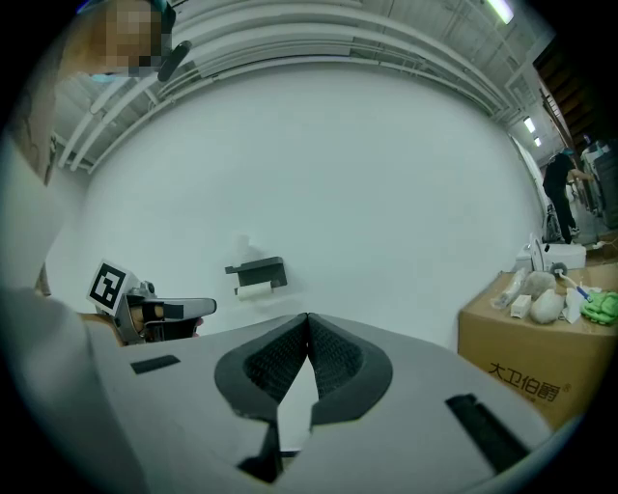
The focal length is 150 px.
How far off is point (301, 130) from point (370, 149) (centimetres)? 33.2
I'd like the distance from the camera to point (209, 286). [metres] 0.472
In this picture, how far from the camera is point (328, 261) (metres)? 0.503
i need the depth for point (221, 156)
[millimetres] 545
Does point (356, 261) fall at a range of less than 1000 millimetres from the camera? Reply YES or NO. YES
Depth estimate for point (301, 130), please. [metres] 0.583
